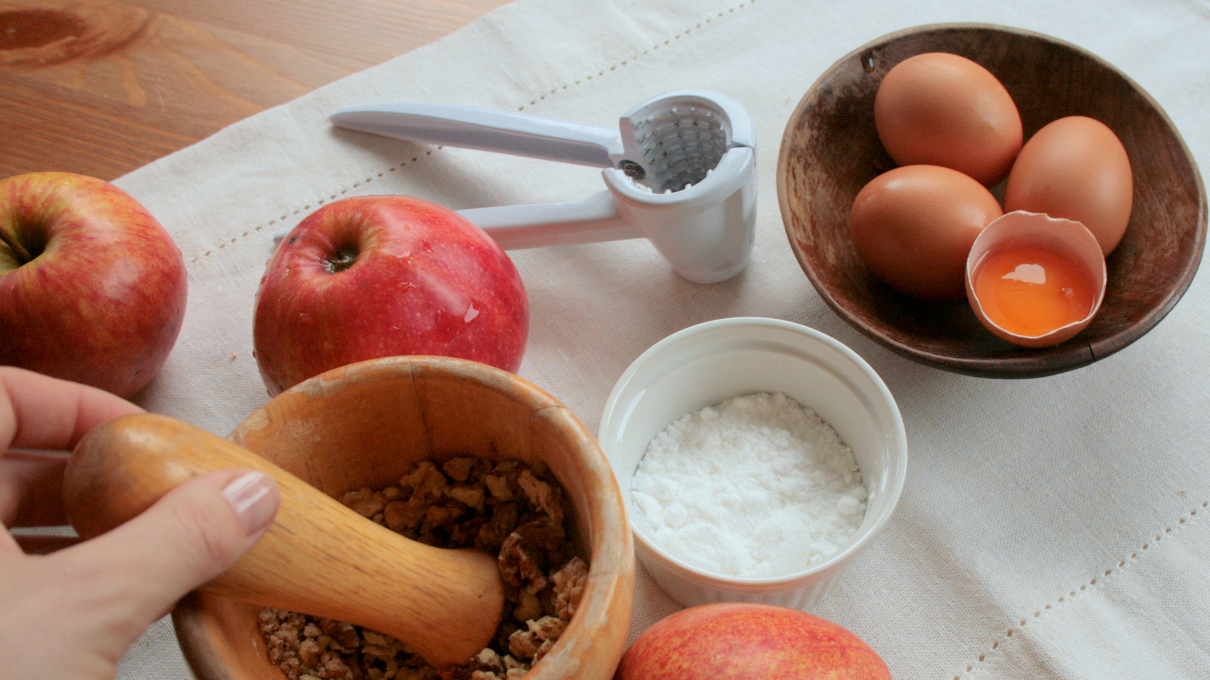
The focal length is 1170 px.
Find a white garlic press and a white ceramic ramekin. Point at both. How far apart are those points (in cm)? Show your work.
White garlic press: at (637, 162), depth ≈ 43.2 cm
White ceramic ramekin: at (740, 374), depth ≈ 40.8 cm
Offset across the image ≈ 8.7 cm
Depth offset = 43.2 - 40.8 = 2.4 cm
Straight-line distance = √(offset across the image² + depth offset²) = √(8.7² + 2.4²) = 9.0 cm
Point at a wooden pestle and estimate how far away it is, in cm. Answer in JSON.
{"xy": [296, 543], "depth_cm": 27.7}
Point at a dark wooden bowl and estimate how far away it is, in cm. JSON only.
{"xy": [1043, 98], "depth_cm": 45.0}
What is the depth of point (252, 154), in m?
0.485
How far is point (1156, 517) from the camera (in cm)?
40.9
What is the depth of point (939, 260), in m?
0.402
